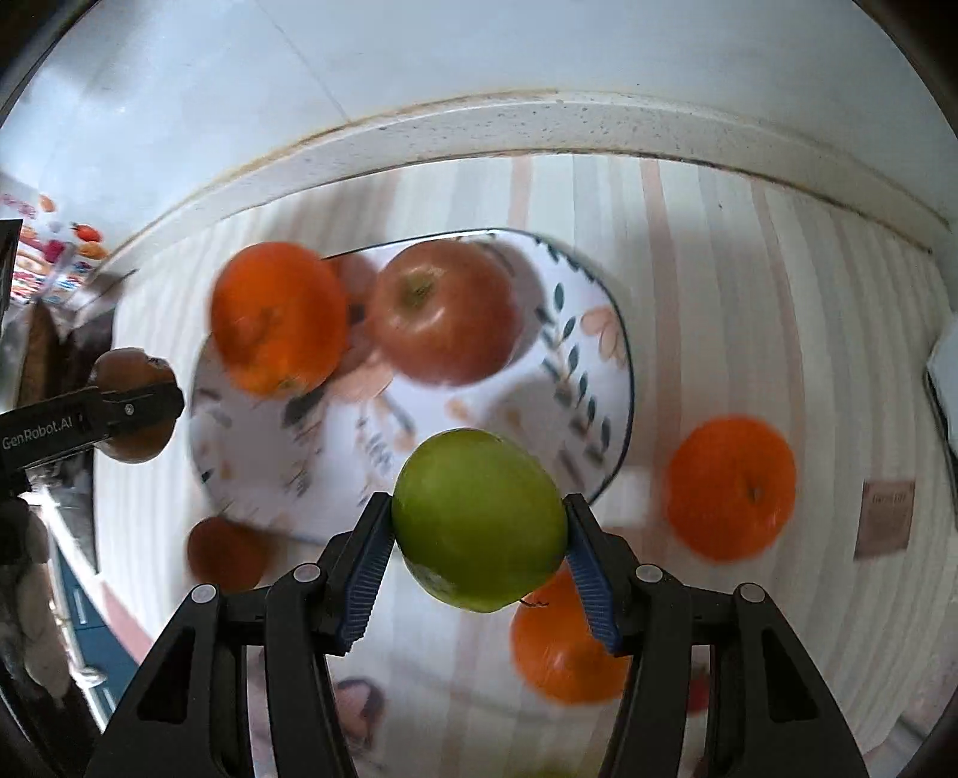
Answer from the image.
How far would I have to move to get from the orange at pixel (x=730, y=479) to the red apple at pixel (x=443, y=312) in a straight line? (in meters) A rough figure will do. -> 0.12 meters
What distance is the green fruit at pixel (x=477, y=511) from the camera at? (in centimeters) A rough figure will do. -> 9 centimeters
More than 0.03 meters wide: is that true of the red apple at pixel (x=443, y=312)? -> yes
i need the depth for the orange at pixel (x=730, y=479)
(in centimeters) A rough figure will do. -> 11 centimeters
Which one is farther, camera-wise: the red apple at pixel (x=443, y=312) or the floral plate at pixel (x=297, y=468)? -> the floral plate
